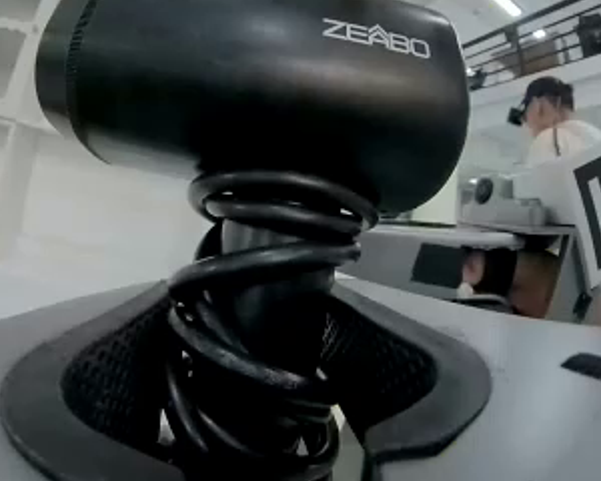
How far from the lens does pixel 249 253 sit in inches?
3.73

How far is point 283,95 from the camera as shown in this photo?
76 mm

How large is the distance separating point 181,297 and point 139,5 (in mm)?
97

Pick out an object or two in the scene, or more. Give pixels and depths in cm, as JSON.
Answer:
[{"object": "barrel", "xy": [251, 81], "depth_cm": 7.3}]

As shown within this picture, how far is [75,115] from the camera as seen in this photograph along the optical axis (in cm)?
7.4

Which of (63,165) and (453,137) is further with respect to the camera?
(63,165)

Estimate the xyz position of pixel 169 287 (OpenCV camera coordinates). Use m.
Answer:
(-0.044, 0.018, 0.101)

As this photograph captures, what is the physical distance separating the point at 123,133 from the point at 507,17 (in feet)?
18.824

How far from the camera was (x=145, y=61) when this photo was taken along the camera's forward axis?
67 mm

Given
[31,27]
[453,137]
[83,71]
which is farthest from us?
[31,27]

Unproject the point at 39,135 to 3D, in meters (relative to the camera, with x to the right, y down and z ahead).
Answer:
(-1.015, -0.341, 0.861)

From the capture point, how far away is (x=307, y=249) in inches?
3.76

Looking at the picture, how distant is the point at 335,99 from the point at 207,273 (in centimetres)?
6.6

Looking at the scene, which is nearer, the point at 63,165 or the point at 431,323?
the point at 431,323

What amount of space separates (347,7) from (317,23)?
0.044ft

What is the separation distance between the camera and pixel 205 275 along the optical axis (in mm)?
96

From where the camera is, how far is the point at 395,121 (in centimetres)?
8.4

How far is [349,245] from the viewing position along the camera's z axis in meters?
0.103
